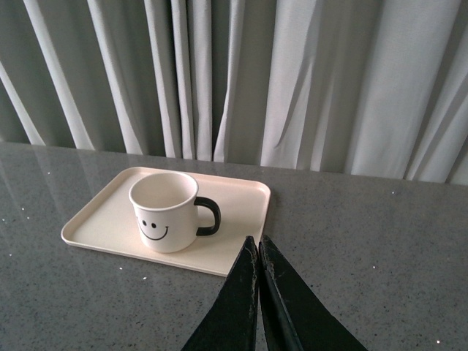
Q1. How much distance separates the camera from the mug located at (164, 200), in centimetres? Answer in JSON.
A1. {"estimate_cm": 45}

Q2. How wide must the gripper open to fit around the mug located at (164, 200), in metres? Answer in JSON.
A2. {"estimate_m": 0.10}

